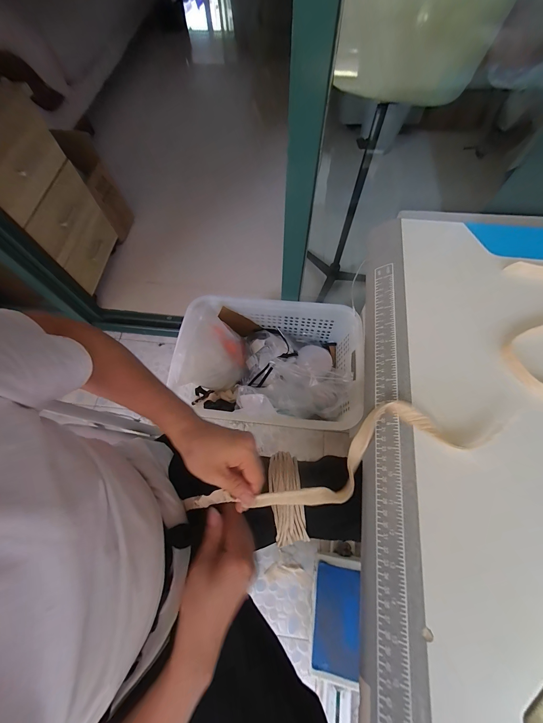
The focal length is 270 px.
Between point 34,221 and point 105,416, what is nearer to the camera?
point 105,416

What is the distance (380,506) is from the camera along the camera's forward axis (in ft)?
0.865

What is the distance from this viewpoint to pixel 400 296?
345 mm

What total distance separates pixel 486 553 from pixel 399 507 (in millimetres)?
97

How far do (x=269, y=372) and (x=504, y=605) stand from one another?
770 mm

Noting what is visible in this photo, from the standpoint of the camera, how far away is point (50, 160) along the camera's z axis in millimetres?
974

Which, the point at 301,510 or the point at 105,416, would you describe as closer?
the point at 301,510

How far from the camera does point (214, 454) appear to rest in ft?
1.006

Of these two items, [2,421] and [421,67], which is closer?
[2,421]

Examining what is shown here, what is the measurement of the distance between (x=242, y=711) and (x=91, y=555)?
48.1 cm

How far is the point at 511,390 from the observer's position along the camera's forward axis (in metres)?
0.289

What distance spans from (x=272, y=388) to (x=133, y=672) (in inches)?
23.48

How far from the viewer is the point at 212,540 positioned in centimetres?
33.1

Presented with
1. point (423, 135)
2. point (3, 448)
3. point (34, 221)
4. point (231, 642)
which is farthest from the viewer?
point (423, 135)

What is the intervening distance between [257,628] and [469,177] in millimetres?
2530

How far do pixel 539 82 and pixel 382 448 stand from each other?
2.293m

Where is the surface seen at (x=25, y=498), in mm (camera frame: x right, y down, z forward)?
(-177, 99, 193)

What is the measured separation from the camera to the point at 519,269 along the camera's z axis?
345 millimetres

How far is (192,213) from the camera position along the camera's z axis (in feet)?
4.116

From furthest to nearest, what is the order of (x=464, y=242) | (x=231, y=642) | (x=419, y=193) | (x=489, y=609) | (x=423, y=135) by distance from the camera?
(x=419, y=193)
(x=423, y=135)
(x=231, y=642)
(x=464, y=242)
(x=489, y=609)

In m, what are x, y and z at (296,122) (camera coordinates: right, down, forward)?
(0.042, -0.397, 0.444)

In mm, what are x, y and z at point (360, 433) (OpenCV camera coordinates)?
(100, 81, 303)

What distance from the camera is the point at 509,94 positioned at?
1.462m
